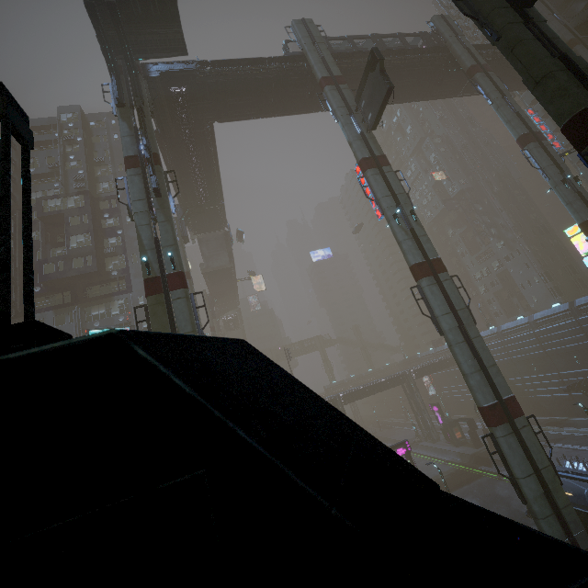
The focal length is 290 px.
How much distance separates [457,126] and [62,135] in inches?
3026

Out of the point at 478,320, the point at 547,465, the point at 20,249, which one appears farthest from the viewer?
the point at 478,320

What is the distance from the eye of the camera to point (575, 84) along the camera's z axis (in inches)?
382

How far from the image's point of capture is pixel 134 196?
1809cm

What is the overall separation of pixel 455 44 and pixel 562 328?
3578cm

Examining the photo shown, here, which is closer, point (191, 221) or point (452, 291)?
point (452, 291)

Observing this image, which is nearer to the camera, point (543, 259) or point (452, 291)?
point (452, 291)

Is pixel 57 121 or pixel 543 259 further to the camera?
pixel 543 259

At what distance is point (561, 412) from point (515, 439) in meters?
36.9

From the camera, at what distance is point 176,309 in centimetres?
1585

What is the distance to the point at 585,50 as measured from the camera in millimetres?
32062

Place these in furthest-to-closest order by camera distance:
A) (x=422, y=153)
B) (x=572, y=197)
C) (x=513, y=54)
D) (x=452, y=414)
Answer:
(x=422, y=153), (x=452, y=414), (x=572, y=197), (x=513, y=54)

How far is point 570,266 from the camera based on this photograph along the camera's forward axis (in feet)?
181

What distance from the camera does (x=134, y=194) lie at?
59.5 ft

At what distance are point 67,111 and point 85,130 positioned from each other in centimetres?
338

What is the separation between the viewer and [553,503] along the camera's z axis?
14672 millimetres

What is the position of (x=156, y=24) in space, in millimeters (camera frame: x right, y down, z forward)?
(-9920, -19476, 21234)

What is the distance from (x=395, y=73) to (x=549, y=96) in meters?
26.8

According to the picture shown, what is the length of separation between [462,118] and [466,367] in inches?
2869

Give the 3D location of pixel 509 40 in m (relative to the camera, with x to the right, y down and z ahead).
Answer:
(7.85, -9.23, 10.72)

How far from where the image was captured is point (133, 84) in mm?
20406

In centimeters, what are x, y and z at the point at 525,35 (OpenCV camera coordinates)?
(831, -931, 1058)

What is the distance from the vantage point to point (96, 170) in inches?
1626
